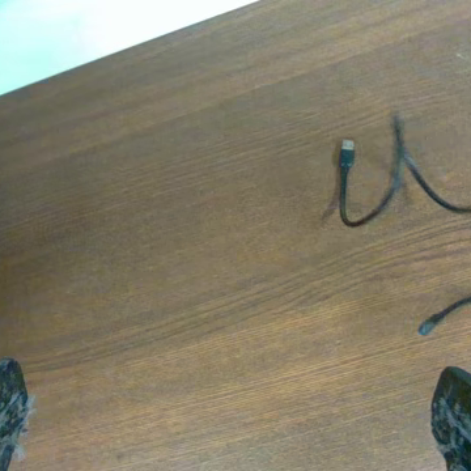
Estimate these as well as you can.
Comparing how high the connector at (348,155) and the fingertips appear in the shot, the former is higher.
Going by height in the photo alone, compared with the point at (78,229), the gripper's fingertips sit lower.
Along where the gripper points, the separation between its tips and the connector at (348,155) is 389mm.
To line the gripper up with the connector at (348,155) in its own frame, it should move 122mm to the right and 53mm down.
